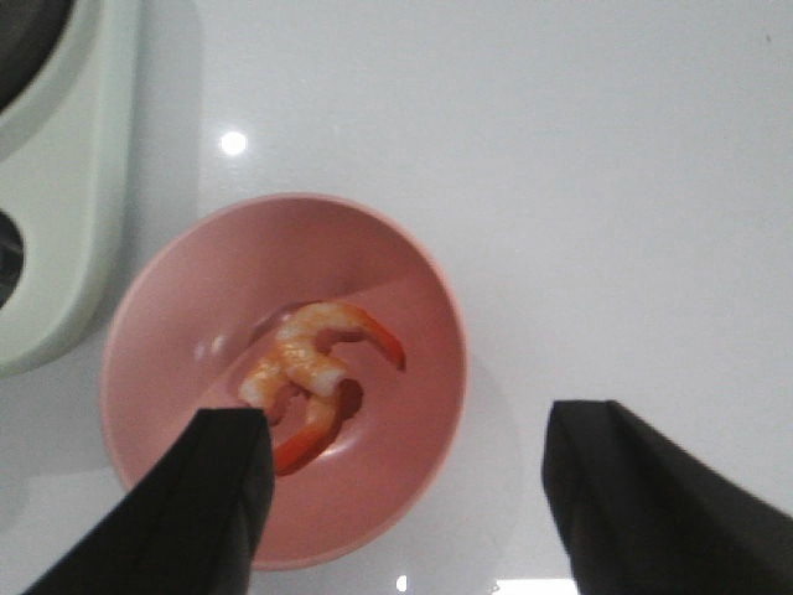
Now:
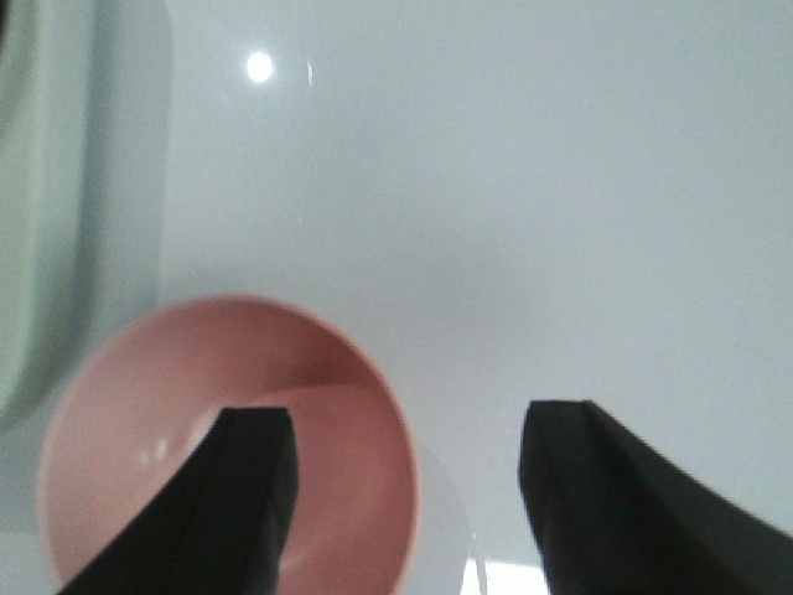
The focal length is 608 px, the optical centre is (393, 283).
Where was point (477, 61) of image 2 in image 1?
[462, 18]
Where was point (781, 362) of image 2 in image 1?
[765, 230]
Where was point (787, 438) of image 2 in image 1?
[783, 293]
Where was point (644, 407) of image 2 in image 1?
[654, 284]
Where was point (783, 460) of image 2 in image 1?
[784, 313]
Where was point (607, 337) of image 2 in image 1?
[611, 229]
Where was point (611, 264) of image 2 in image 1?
[604, 168]
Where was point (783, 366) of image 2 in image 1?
[768, 233]
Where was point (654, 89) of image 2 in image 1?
[616, 23]
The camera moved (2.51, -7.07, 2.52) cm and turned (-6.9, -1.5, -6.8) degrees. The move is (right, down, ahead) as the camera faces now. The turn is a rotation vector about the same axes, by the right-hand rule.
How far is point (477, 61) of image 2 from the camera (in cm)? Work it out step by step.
Match in image 1: (462, 18)
Lens distortion: small
Corrected for the turn = (462, 18) rotated by (6.9, 1.5, 6.8) degrees = (521, -64)
Parallax in y = -64 − 61 = -125 px
Pixels from centre = -64 − 283 = -347 px
Depth = (focal length × move down − pixels from centre × move ahead) ÷ parallax = (608 × (-7.07) − (-347) × 2.52) ÷ (-125) = (-4298.56 − (-874.44)) ÷ (-125) = -3424.12 ÷ (-125) = 27.4 cm
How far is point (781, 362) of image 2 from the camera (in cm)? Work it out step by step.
Match in image 1: (765, 230)
Lens distortion: small
Corrected for the turn = (765, 230) rotated by (6.9, 1.5, 6.8) degrees = (801, 201)
Parallax in y = 201 − 362 = -161 px
Pixels from centre = 201 − 283 = -82 px
Depth = (focal length × move down − pixels from centre × move ahead) ÷ parallax = (608 × (-7.07) − (-82) × 2.52) ÷ (-161) = (-4298.56 − (-206.64)) ÷ (-161) = -4091.92 ÷ (-161) = 25.4 cm
